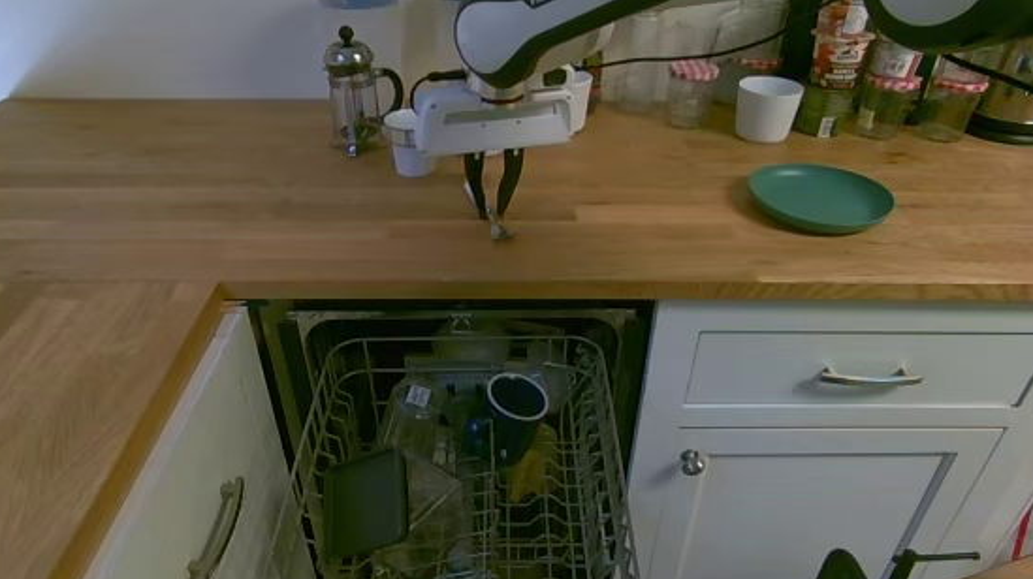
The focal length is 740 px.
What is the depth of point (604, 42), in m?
0.775
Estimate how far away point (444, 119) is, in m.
0.877
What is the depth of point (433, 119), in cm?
87.0
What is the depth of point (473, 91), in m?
0.856
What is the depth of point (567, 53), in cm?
74.0
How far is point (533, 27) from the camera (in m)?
0.665
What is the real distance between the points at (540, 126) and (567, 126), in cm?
3.5
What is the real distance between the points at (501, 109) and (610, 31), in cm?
17.0
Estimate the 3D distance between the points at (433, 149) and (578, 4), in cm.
30.3
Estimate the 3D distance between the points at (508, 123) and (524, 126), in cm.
2.1
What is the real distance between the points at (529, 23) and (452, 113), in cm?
22.4
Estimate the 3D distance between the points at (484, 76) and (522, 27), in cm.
6.5
